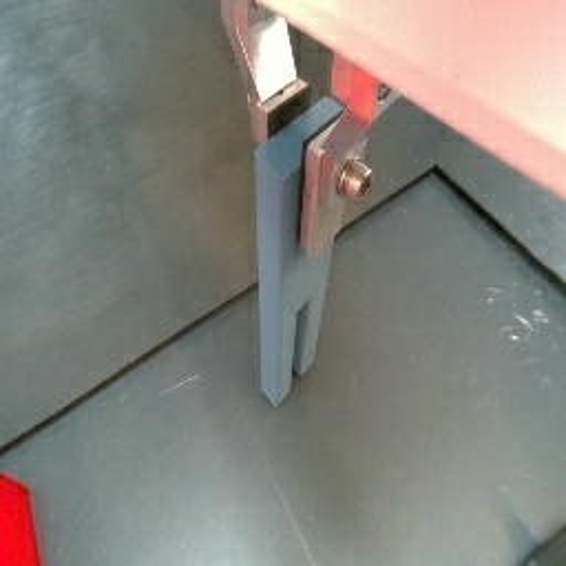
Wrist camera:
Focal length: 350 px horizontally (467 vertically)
<question>please estimate depth for the spot at pixel (522, 434)
[m] Reply in plain English.</question>
<answer>0.224 metres, roughly.</answer>
<question>Which one is deeper in the image, the spot at pixel (467, 531) or the spot at pixel (396, 423)? Reply in plain English.</question>
<answer>My answer is the spot at pixel (396, 423).</answer>
<question>Report the depth value at the spot at pixel (177, 427). [m] Reply in plain English.</question>
<answer>About 0.233 metres from the camera.</answer>
<question>The spot at pixel (407, 111) — depth? [m] Reply in plain English.</question>
<answer>Somewhere near 0.321 metres.</answer>
<question>What's the depth of the spot at pixel (467, 219) in this frame? [m] Reply in plain English.</question>
<answer>The camera is 0.315 metres from the spot at pixel (467, 219).</answer>
<question>From the camera's point of view, is the spot at pixel (281, 491) more than 0.16 metres away?</question>
<answer>yes</answer>
